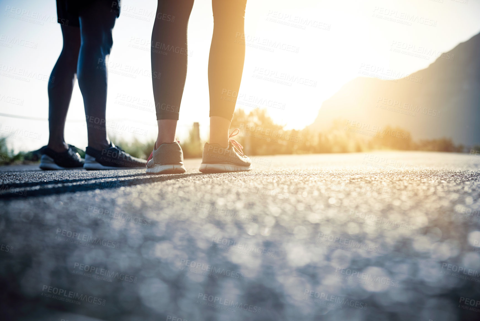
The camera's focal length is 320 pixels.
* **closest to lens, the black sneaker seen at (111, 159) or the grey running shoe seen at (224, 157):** The grey running shoe.
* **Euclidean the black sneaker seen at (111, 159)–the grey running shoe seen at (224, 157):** 0.6 meters.
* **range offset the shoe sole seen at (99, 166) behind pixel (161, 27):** 0.3 meters.
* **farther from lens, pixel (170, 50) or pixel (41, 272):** Pixel (170, 50).
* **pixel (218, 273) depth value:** 0.5 meters.
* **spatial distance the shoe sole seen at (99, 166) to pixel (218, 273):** 1.2 meters.
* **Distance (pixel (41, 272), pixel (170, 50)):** 0.9 meters.
